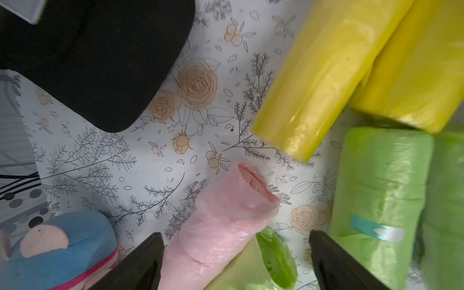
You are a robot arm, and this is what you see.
**Question:** Which side of the green roll located at 385,156 are the gripper jaws on in the image, right or left?
**Answer:** Left

**Question:** What horizontal direction, left or right, takes the pink roll located at 237,206 to the green roll located at 385,156 in this picture?
**Answer:** Right

**Question:** I need the labelled yellow roll located at 347,30 at the pink roll located at 237,206. Do I move it left or right in the picture?
**Answer:** Left

**Question:** I need the gripper to get away from the green roll located at 385,156. In the image, should it go down or up?
**Answer:** Down

**Question:** Considering only the image's vertical axis, to reach the green roll located at 385,156, which way does the pink roll located at 237,206 need to move?
**Answer:** Up

**Question:** In the image, should the pink roll located at 237,206 move up or down to reach the labelled yellow roll located at 347,30?
**Answer:** Up

